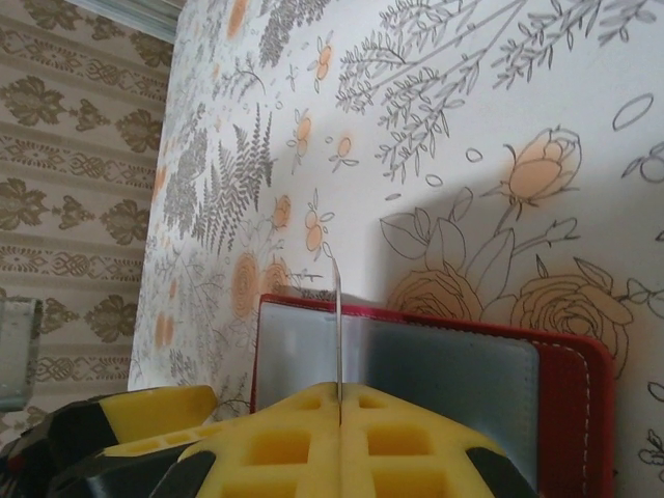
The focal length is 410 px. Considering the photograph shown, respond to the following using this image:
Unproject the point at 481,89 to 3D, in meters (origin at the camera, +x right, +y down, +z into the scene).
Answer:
(0.043, -0.047, 0.118)

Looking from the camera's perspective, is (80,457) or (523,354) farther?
(80,457)

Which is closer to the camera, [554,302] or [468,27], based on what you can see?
[554,302]

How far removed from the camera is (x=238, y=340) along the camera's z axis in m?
0.24

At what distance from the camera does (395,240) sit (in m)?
0.14

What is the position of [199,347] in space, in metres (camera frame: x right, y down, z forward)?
(-0.100, 0.073, 0.300)

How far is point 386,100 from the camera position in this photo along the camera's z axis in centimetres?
15.5

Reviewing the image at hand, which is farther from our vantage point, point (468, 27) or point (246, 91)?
point (246, 91)

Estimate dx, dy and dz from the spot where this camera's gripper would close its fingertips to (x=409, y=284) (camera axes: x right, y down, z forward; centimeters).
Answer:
(2.3, -2.4, 3.9)

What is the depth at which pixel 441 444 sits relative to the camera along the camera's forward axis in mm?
65

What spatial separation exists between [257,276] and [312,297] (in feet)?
0.20

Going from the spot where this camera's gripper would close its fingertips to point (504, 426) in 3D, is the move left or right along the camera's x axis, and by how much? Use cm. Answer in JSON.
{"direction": "right", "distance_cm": 3.7}

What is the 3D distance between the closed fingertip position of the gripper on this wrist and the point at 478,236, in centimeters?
5.8

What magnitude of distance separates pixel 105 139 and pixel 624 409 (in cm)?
67.0

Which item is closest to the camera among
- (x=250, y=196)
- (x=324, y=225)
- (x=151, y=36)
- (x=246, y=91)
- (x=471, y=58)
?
(x=471, y=58)

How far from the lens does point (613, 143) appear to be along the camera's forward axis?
0.286 ft

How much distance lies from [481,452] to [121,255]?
24.74 inches

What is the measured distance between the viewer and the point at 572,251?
0.09 metres

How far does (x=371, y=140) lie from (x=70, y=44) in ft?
2.02

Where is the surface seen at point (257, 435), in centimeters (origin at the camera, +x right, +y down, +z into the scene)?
(-1.3, 3.2, 7.0)

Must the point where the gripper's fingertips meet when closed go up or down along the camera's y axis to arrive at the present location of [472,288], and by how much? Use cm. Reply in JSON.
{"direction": "up", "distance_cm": 2.4}

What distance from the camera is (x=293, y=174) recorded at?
0.692ft

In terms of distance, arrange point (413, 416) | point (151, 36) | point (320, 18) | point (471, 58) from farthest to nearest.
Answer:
point (151, 36) → point (320, 18) → point (471, 58) → point (413, 416)

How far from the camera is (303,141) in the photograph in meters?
0.21

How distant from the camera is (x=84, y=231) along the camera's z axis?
1.860 ft

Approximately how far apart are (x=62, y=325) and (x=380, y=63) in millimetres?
575
